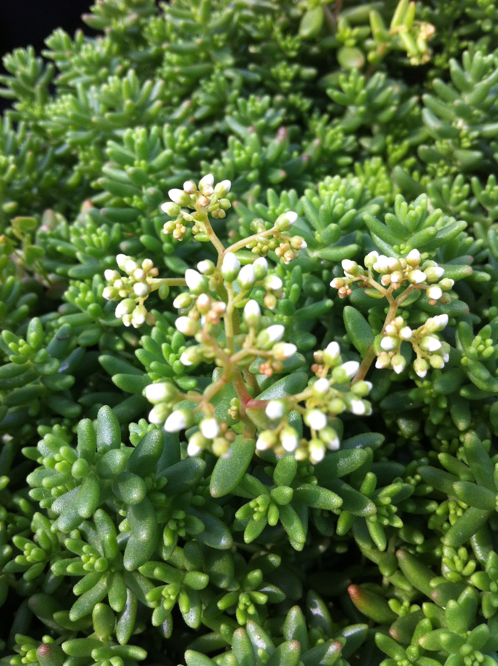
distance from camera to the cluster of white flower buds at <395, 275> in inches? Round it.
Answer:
Roughly 5 in.
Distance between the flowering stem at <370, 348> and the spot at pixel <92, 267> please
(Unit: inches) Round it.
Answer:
Roughly 3 in.
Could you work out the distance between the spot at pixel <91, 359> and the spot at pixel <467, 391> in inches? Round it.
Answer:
Roughly 3 in.
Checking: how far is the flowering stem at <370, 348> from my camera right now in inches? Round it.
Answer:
Roughly 6 in.
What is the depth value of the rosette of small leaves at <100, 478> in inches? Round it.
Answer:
Roughly 5 in.
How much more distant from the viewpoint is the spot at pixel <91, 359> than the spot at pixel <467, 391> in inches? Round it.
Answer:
Roughly 1 in.
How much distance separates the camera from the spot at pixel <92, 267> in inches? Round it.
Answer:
Roughly 7 in.
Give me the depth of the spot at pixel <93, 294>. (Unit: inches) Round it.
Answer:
Roughly 7 in.
